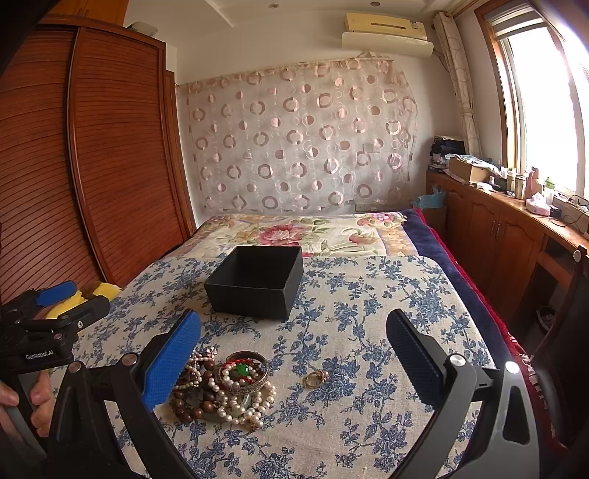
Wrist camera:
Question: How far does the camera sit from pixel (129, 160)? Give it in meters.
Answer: 0.88

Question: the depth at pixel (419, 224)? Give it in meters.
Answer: 1.22

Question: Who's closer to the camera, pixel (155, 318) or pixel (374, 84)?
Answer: pixel (155, 318)

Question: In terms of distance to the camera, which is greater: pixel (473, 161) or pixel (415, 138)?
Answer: pixel (415, 138)

